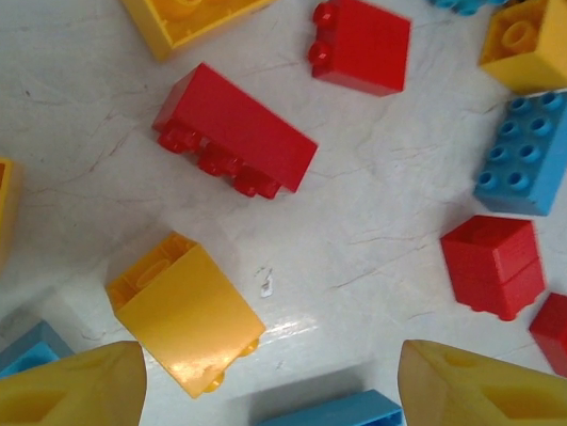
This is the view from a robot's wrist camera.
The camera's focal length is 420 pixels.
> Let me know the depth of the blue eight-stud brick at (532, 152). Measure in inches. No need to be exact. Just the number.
8
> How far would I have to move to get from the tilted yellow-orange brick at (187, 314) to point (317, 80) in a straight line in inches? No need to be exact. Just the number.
4
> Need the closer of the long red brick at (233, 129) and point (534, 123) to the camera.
long red brick at (233, 129)
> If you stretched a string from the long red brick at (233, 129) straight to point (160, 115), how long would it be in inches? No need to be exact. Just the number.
1
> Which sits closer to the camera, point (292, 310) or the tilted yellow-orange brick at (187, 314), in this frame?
tilted yellow-orange brick at (187, 314)
